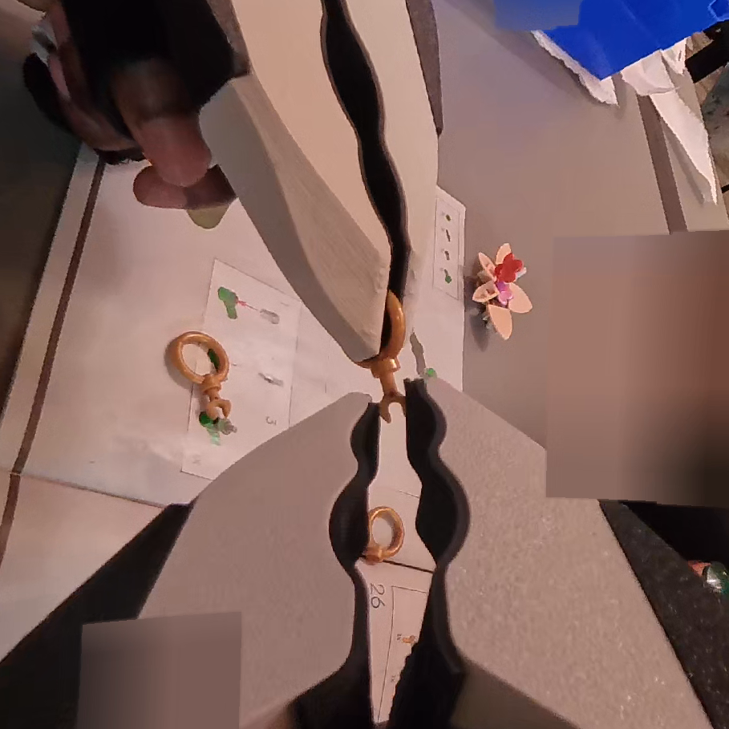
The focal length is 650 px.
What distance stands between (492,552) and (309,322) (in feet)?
0.595

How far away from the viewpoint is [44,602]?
16.1 centimetres

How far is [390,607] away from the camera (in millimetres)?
230

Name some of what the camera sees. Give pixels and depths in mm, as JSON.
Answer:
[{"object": "small flower", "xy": [502, 290], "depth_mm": 336}]

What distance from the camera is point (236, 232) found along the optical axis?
0.247m

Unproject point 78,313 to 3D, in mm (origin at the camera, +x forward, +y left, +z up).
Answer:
(196, 82, 13)

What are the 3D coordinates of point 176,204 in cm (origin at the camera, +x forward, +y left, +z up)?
(17.2, 4.6, 3.8)

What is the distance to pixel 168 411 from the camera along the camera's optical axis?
0.666 ft

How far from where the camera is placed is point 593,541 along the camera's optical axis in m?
0.084

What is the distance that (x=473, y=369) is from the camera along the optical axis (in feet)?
1.038

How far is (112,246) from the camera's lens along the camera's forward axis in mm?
212

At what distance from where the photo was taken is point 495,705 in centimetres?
6.3
